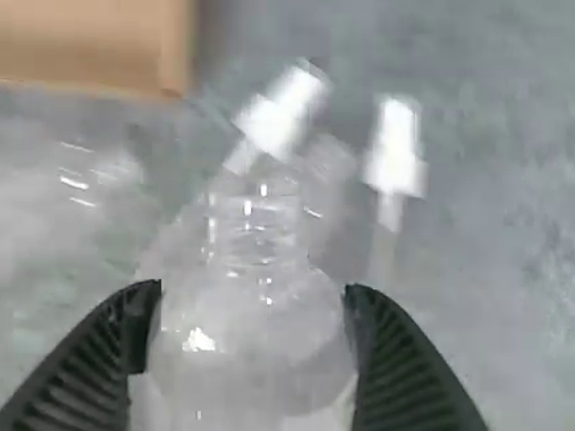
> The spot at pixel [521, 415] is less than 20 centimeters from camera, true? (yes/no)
no
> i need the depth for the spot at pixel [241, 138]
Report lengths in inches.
10.8 inches
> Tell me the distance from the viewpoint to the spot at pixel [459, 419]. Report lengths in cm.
9.3 centimeters
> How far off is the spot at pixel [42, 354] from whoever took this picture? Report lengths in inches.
10.6 inches
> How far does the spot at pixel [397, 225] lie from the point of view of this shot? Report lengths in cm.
29.1 centimeters
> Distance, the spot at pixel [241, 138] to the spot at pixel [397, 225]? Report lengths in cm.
8.7 centimeters
